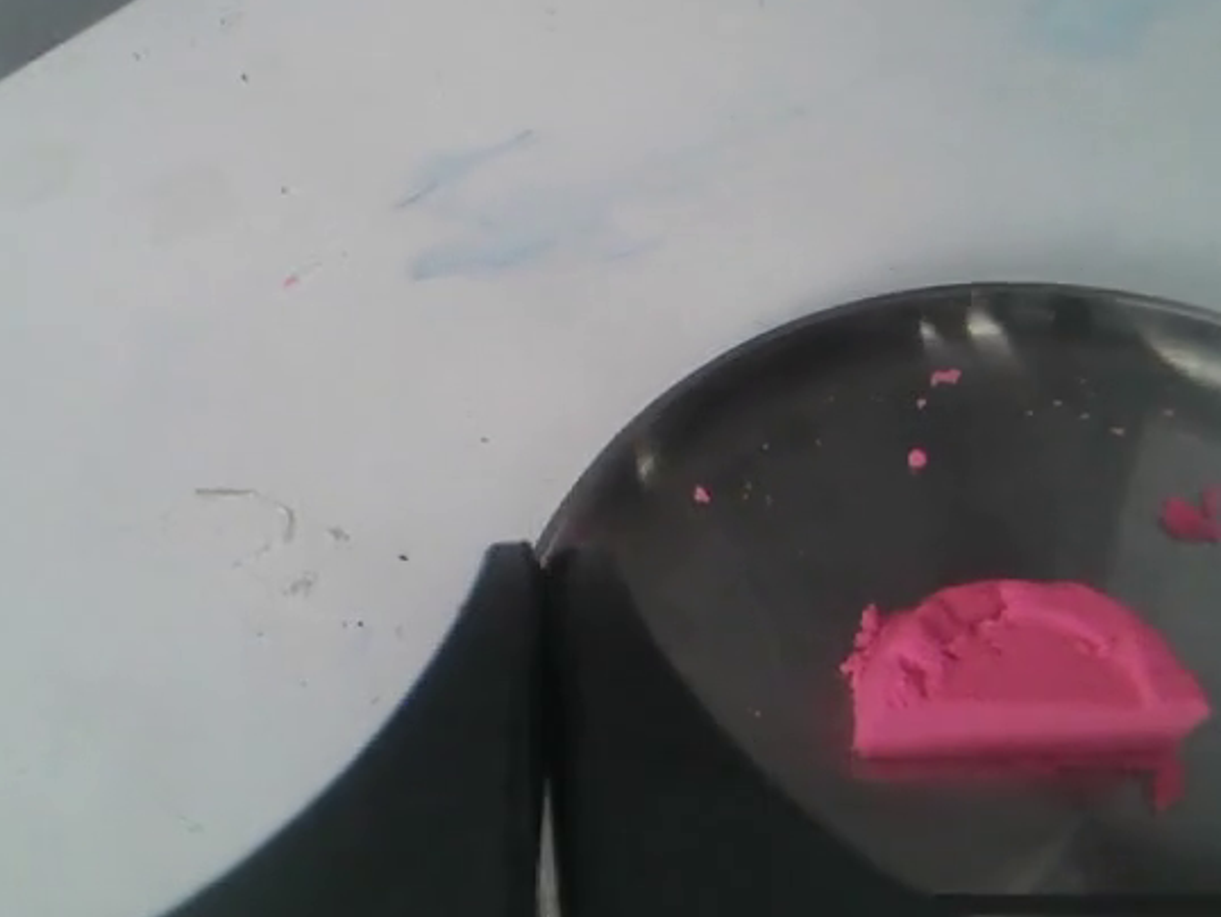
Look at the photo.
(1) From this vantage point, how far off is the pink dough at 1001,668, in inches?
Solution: 9.4 inches
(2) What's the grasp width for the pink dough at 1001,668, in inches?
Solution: 1.5 inches
